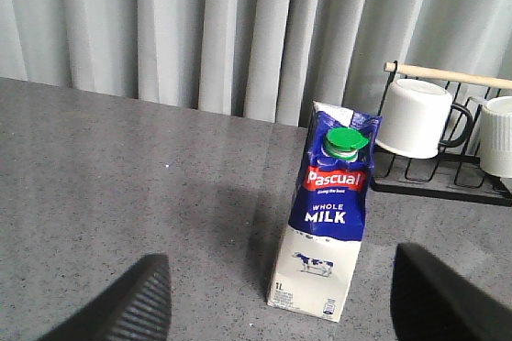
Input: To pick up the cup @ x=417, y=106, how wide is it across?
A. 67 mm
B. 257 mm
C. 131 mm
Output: C
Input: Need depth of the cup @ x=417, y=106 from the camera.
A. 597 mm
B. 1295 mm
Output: A
